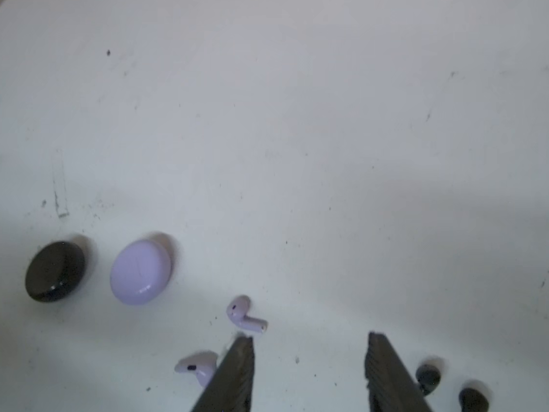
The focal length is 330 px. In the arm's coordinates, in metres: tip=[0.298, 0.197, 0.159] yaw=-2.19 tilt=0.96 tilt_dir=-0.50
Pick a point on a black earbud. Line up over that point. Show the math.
Black earbud: at (429, 376)
Where the gripper would land: (345, 349)
Error right in the picture ≈ 0.052 m
Error up in the picture ≈ -0.014 m
Picture right, in the arm's axes = (cos(yaw), sin(yaw)) = (cos(-2.19), sin(-2.19)) = (-0.580, -0.814)
Picture up, in the arm's axes = (-sin(yaw), cos(yaw)) = (0.814, -0.580)
Move = error right × picture right + error up × picture up = 0.052 × (-0.580, -0.814) + (-0.014) × (0.814, -0.580) = (-0.042, -0.034) m
New position = tip + move = (0.298, 0.197) + (-0.042, -0.034) = (0.256, 0.163) m
Distance to move = √((-0.042)² + (-0.034)²) = 0.054 m
Lined up already (within 0.02 m)? 0.054 ≥ 0.02, so no
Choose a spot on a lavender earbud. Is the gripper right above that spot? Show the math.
Lavender earbud: at (196, 364)
Where the gripper would land: (345, 349)
Error right in the picture ≈ -0.112 m
Error up in the picture ≈ -0.008 m
Picture right, in the arm's axes = (cos(yaw), sin(yaw)) = (cos(-2.19), sin(-2.19)) = (-0.580, -0.814)
Picture up, in the arm's axes = (-sin(yaw), cos(yaw)) = (0.814, -0.580)
Move = error right × picture right + error up × picture up = -0.112 × (-0.580, -0.814) + (-0.008) × (0.814, -0.580) = (0.058, 0.096) m
New position = tip + move = (0.298, 0.197) + (0.058, 0.096) = (0.356, 0.293) m
Distance to move = √(0.058² + 0.096²) = 0.112 m
Lined up (within 0.02 m)? 0.112 ≥ 0.02, so no
